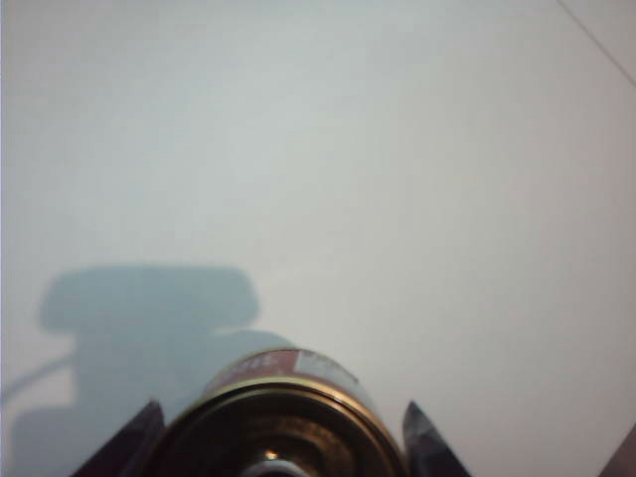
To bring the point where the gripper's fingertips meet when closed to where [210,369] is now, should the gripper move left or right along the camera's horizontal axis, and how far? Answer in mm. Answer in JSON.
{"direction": "left", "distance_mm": 40}

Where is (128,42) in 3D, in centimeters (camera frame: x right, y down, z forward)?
(-9.8, -9.8, 22.5)

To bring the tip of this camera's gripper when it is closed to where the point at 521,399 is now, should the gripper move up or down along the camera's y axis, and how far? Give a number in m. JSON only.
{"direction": "down", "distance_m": 0.040}

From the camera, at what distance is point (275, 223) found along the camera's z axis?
0.216 metres

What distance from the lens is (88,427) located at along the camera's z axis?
177mm

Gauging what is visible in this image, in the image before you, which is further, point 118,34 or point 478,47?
point 478,47

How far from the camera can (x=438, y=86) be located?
0.261 m

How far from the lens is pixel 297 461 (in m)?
0.090

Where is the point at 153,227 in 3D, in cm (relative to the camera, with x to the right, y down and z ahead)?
(-7.8, -0.6, 20.3)

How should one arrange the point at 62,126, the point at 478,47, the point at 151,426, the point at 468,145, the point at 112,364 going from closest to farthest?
the point at 151,426
the point at 112,364
the point at 62,126
the point at 468,145
the point at 478,47

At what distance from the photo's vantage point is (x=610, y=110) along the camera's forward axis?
28.6 centimetres

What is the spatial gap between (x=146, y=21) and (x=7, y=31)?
64 mm

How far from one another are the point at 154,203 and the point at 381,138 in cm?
12.0

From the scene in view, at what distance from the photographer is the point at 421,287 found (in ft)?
0.736

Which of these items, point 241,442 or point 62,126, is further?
point 62,126

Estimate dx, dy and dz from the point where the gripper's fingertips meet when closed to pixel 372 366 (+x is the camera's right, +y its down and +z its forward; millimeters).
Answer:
(30, 20, 113)

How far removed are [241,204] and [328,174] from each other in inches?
1.84

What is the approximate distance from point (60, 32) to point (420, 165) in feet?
0.626

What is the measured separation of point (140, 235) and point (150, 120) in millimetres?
57

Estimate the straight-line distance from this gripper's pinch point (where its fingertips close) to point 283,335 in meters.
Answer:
0.108

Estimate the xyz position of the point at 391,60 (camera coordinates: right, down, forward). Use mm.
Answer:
(37, -102, 258)

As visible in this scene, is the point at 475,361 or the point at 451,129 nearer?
the point at 475,361

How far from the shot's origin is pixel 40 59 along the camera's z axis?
0.212 m

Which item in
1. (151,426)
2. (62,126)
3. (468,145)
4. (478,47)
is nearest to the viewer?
(151,426)

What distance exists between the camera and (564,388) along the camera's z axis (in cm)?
22.7

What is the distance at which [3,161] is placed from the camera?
0.643ft

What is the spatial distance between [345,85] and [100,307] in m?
0.164
